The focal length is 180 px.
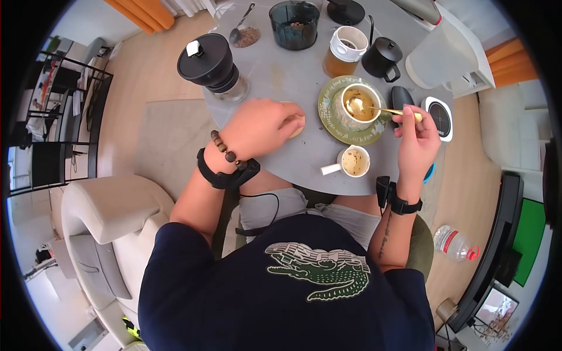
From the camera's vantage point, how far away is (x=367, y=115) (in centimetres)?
34.2

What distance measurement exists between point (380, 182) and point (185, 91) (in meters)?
1.299

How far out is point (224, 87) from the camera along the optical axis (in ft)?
0.988

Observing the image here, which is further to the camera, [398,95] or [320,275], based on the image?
[398,95]

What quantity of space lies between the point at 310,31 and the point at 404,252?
58.5 centimetres

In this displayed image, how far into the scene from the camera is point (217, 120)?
40.7 cm

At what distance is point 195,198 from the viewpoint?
29.3 cm

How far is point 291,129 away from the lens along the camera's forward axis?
0.297 metres

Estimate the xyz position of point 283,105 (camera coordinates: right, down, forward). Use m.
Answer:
(0.001, -0.122, 0.260)

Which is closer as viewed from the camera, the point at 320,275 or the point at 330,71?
the point at 320,275

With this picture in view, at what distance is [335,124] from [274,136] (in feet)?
0.522

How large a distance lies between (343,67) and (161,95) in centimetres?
128.7

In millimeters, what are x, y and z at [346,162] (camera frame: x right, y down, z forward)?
(137, -47, 373)

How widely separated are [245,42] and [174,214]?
44.6cm

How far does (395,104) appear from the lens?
0.330 m

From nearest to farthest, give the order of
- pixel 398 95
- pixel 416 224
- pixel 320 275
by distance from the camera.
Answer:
pixel 320 275
pixel 398 95
pixel 416 224

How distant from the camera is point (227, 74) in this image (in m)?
0.268

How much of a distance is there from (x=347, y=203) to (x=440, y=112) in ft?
1.388

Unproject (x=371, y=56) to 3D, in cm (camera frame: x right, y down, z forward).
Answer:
(22.1, -31.9, 32.3)

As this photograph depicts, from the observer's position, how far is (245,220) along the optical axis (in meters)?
0.573

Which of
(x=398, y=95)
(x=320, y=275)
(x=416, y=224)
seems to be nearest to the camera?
(x=320, y=275)

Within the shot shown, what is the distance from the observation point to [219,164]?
0.259m

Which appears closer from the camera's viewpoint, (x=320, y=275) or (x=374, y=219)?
(x=320, y=275)
